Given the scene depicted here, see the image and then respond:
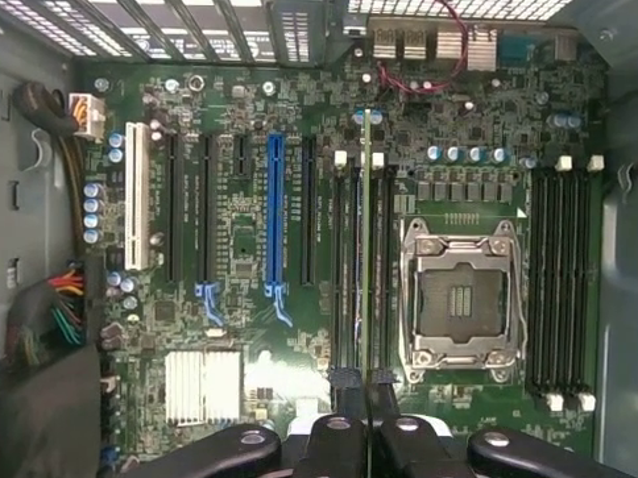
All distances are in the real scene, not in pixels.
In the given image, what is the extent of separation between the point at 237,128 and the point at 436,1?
0.135 m

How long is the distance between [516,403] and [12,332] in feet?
0.949

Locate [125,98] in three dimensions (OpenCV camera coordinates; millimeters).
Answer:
(-116, -85, 315)

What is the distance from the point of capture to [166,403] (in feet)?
1.040

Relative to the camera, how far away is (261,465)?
0.314 ft

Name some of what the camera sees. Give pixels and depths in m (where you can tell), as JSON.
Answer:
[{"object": "processor socket", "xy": [463, 295], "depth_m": 0.322}, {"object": "ram", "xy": [368, 257]}]

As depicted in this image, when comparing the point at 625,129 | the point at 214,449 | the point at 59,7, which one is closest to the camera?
the point at 214,449

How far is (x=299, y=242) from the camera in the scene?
32.1 centimetres

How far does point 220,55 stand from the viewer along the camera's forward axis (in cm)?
29.6

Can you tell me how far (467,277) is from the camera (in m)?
0.321

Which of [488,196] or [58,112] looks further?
[488,196]

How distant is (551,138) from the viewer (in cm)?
31.9

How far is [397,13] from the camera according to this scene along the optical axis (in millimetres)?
278

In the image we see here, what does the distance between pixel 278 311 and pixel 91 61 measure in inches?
7.34

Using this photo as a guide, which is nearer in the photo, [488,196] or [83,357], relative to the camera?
[83,357]

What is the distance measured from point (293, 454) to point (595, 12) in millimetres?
253

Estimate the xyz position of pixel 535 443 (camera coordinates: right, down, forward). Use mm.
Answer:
(42, 40, 99)

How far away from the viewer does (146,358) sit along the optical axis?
325mm
